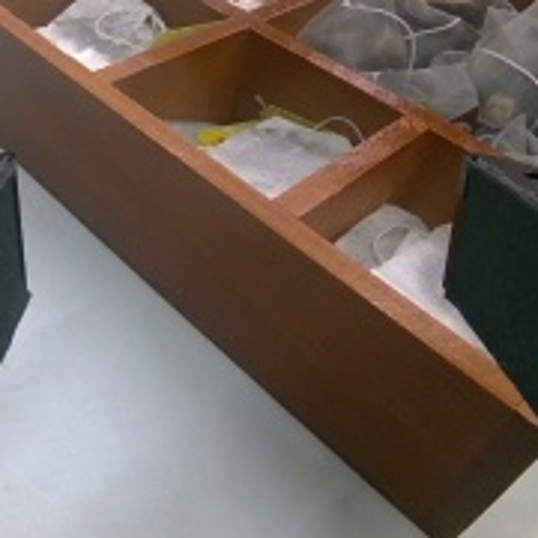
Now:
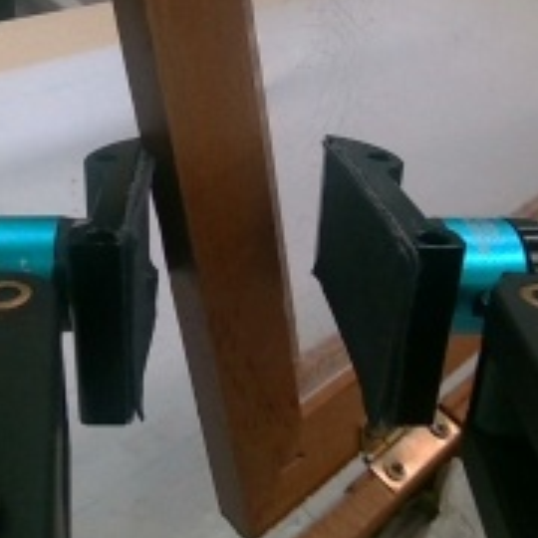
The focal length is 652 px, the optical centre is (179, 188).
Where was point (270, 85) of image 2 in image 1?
out of view
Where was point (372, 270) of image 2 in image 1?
on the gripper
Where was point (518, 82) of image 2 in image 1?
out of view
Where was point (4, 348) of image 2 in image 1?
on the gripper
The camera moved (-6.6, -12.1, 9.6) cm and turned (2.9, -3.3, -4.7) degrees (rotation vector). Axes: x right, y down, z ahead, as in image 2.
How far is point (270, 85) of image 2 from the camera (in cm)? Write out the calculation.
In image 1: out of view, so can't triangulate
Depth ≈ 11.4 cm
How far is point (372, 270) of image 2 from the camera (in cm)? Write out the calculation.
In image 1: it moves with the camera, so can't triangulate
Depth ≈ 8.9 cm
